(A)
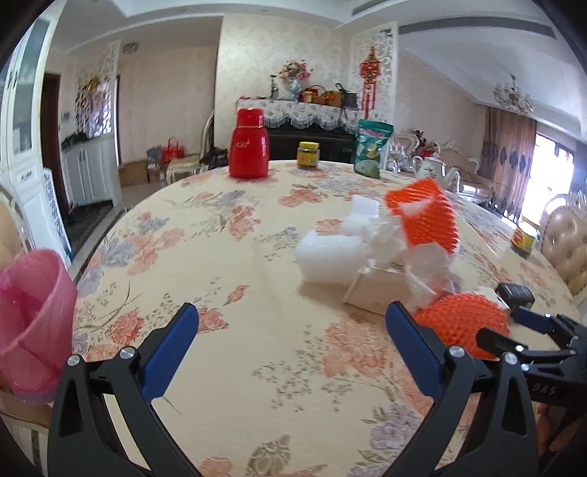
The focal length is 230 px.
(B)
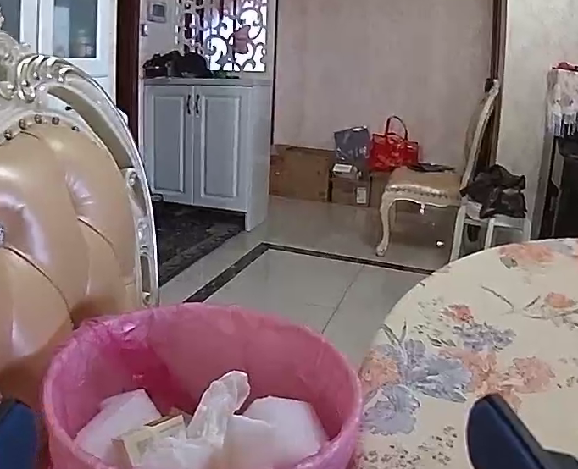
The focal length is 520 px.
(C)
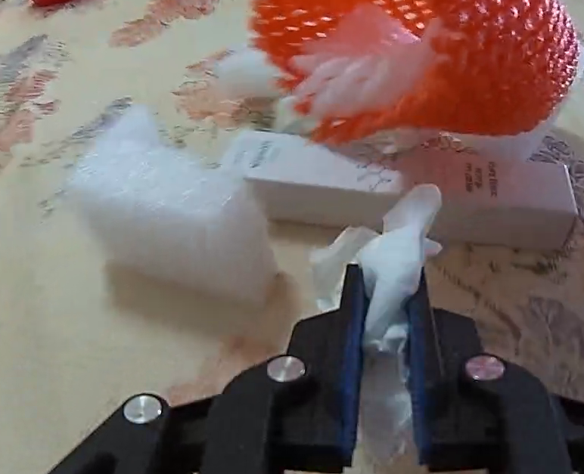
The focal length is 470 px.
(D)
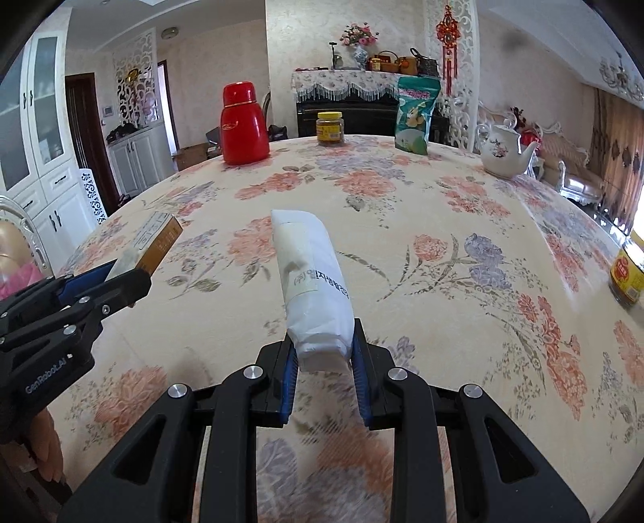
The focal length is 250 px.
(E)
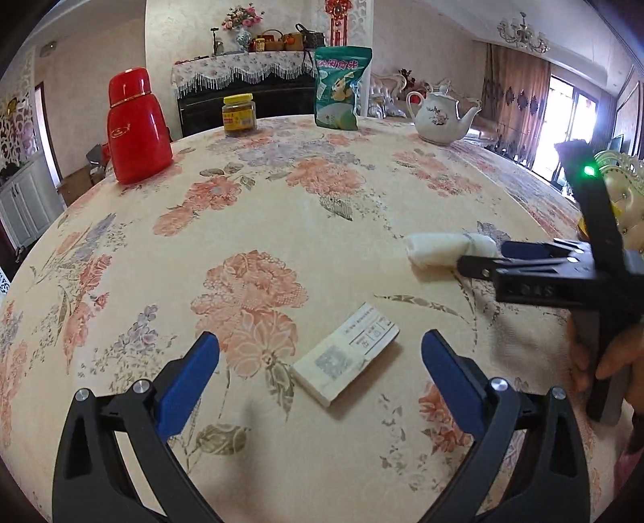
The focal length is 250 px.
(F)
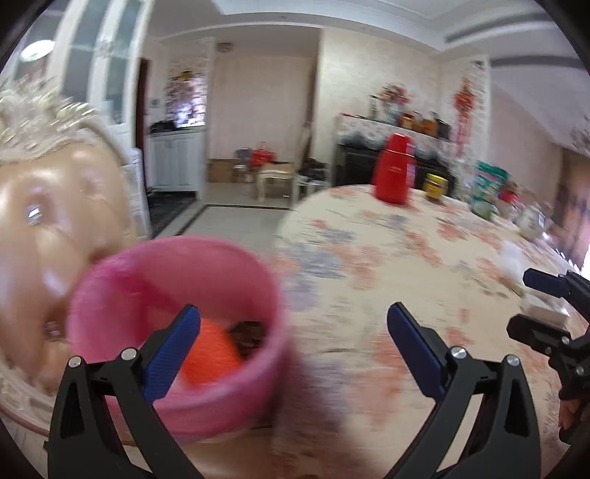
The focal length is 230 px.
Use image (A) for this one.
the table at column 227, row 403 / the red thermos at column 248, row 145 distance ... 26.6 inches.
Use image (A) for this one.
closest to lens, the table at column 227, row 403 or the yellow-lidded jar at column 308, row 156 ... The table.
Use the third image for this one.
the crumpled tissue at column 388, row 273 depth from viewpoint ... 4.3 inches.
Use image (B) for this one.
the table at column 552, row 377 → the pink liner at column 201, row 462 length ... 13.7 inches.
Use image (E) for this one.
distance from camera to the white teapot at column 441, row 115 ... 19.3 inches.
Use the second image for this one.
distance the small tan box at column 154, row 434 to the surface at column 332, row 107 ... 162.9 inches.
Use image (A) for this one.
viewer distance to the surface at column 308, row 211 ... 19.4 inches.
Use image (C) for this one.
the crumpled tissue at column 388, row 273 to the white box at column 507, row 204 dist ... 3.7 inches.
